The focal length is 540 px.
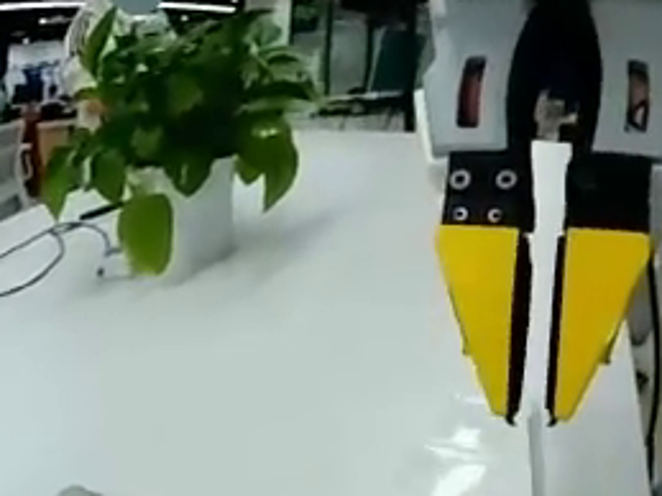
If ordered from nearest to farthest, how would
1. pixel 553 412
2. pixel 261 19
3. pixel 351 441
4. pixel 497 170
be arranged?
pixel 553 412
pixel 497 170
pixel 351 441
pixel 261 19

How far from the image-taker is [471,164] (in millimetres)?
139

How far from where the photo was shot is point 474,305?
12.7 cm

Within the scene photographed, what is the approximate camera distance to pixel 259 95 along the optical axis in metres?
0.61

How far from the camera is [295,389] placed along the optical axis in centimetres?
40.4

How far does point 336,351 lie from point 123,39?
0.47m

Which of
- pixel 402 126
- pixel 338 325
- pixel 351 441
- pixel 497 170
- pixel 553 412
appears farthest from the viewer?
pixel 402 126

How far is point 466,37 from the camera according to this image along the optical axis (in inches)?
6.04

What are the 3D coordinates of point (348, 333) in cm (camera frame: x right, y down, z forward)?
(1.5, 7.5, 48.0)

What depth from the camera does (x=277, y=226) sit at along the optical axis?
2.675 feet

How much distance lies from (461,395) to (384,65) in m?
1.73

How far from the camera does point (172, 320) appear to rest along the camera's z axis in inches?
21.08

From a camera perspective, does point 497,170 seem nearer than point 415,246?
Yes

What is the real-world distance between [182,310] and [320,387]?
216mm

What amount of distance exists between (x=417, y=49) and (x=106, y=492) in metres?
1.93

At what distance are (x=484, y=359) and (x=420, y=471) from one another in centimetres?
21.0

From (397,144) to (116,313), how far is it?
1177 millimetres

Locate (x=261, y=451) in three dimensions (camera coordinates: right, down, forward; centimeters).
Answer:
(-5.2, 12.9, 33.8)

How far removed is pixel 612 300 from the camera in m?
0.11

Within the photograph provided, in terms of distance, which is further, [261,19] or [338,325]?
[261,19]

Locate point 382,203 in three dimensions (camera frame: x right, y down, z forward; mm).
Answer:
(85, -75, 910)

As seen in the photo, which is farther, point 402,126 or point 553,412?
point 402,126

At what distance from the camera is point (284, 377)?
42.3cm
